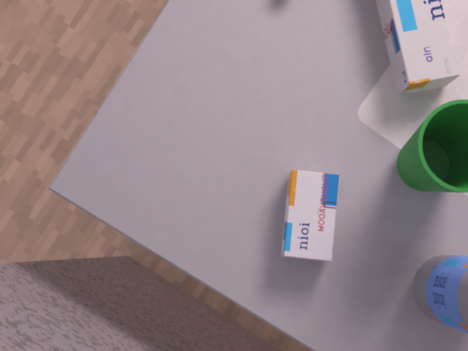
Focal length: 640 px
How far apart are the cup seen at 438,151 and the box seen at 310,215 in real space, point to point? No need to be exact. 5 inches
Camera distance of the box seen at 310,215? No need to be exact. 21 inches
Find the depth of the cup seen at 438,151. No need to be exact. 23 inches
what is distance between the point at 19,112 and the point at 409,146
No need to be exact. 41 inches
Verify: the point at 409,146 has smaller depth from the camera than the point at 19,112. Yes
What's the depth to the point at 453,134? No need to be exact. 21 inches
